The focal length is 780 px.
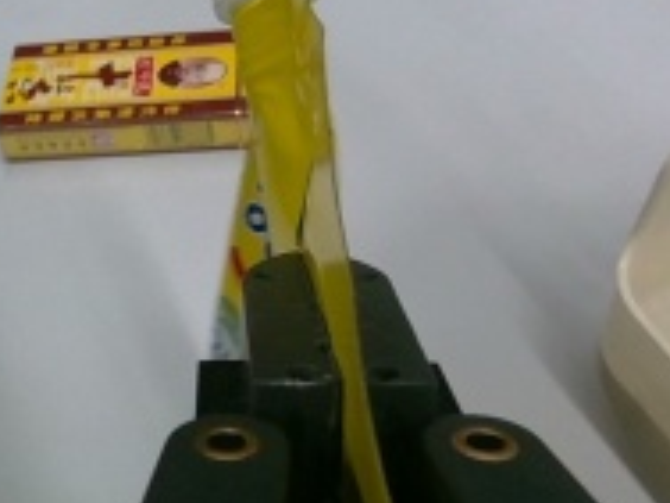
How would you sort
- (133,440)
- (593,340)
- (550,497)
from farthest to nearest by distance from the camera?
(593,340) → (133,440) → (550,497)

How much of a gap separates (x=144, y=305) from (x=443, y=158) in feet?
0.49

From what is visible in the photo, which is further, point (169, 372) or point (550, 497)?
point (169, 372)

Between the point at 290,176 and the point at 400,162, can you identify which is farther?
the point at 400,162

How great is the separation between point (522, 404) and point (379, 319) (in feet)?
0.68

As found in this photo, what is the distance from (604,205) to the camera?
34.0 centimetres

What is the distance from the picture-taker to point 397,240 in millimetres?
331

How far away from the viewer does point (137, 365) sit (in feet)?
0.97

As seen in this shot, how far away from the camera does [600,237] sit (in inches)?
13.00

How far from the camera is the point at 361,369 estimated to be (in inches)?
3.19

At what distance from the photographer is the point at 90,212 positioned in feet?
1.12

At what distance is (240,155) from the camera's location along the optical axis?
36.1cm

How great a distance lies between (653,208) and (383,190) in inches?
4.87

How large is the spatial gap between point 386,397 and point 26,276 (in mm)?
278

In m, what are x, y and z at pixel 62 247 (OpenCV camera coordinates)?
(-0.121, -0.002, 0.330)

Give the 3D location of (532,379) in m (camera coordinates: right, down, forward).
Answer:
(0.071, 0.047, 0.294)

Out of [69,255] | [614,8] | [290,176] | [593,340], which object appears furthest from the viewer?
[614,8]

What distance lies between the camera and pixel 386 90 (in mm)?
383

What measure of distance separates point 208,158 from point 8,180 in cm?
9.7

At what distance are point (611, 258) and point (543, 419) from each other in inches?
3.08

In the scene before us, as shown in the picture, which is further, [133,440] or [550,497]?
[133,440]

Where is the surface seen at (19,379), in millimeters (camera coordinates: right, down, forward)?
(-125, 51, 294)

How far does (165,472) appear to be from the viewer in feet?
0.21
